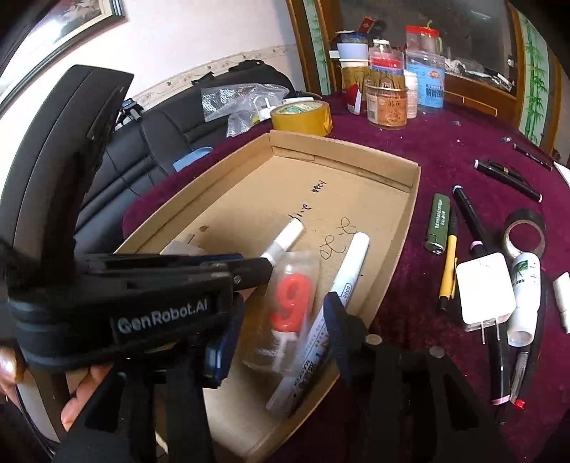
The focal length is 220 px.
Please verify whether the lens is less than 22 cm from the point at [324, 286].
yep
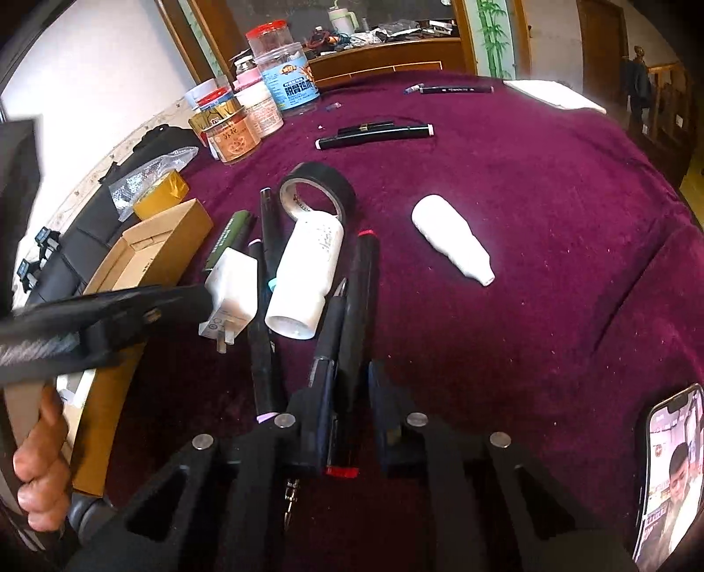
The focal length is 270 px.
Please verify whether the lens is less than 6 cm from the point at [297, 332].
nope
